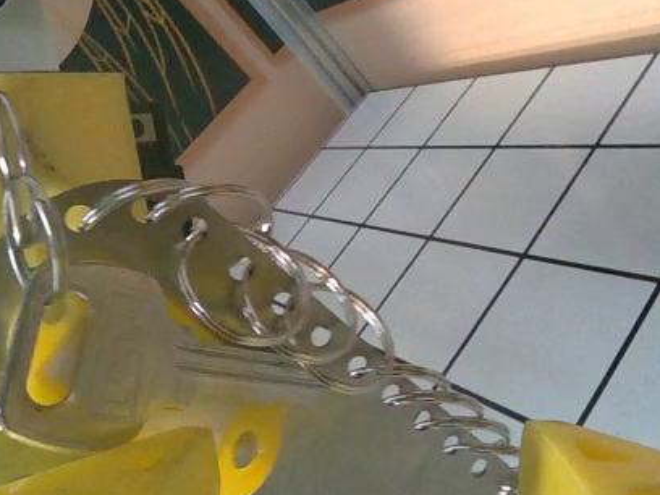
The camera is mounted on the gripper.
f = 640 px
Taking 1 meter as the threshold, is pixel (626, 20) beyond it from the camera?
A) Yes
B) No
B)

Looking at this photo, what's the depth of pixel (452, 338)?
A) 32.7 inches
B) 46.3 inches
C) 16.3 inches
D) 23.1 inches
C)

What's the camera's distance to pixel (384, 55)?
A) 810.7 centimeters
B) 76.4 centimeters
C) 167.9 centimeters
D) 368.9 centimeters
B)

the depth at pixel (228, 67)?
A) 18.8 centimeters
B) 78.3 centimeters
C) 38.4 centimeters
B)

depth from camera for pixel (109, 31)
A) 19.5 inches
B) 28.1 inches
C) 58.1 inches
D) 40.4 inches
B)

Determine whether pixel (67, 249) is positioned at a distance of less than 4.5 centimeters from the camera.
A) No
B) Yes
A)

